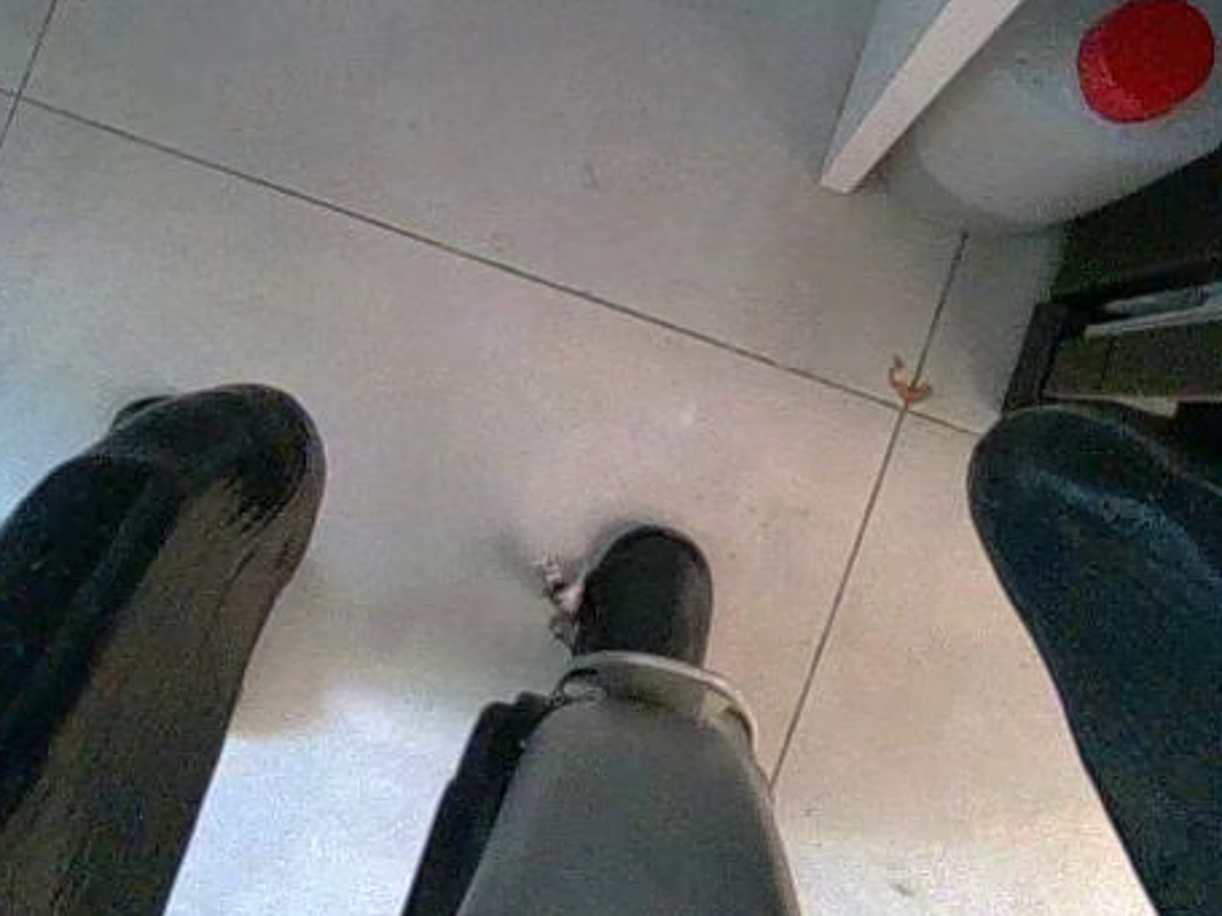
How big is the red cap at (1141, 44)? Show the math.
True size ≈ 4.6 cm
Endpoints: (1127, 1), (1165, 115)
Size in pixels = √((1165 - 1127)² + (115 - 1)²) = 120 px
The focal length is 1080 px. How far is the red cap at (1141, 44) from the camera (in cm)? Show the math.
Distance = focal length · true size / size in pixels = 1080 · 4.6 / 120 = 41.4 cm
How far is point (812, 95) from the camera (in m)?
0.630
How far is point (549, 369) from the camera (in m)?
0.641
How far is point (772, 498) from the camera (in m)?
0.631
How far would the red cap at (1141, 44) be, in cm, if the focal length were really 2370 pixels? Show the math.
Distance = focal length · true size / size in pixels = 2370 · 4.6 / 120 = 90.8 cm
